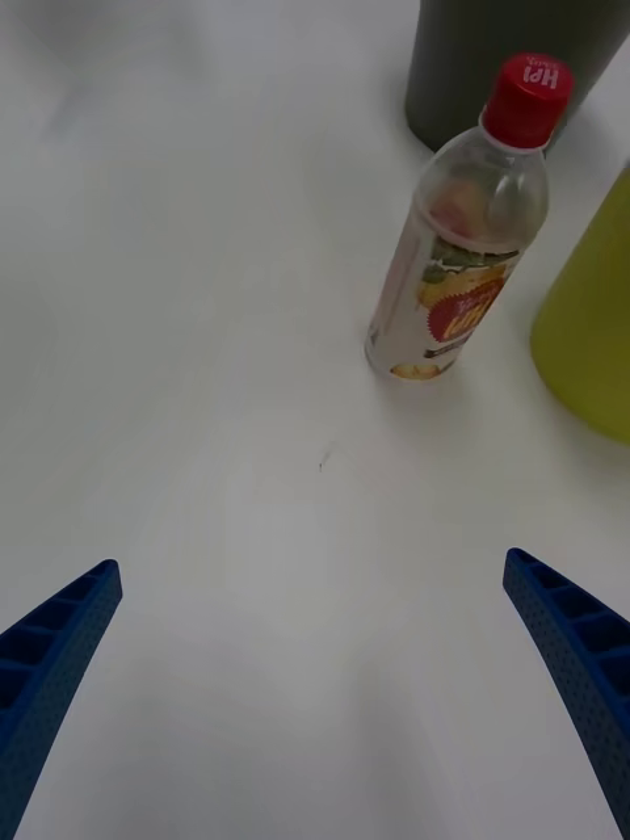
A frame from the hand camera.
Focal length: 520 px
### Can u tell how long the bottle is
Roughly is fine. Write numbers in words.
Eight inches

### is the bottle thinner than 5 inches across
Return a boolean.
True

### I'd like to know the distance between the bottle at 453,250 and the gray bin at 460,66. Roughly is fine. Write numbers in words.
Ten inches

